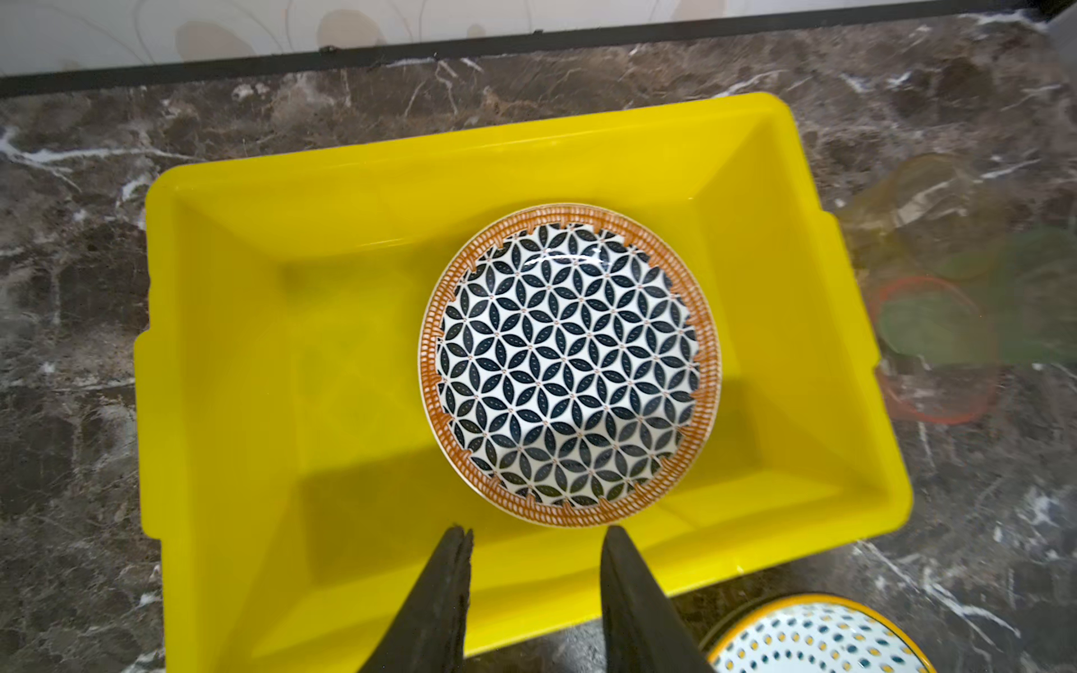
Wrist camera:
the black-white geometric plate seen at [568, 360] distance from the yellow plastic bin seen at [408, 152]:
6 inches.
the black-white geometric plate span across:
8 inches.
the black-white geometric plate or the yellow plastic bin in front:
The yellow plastic bin.
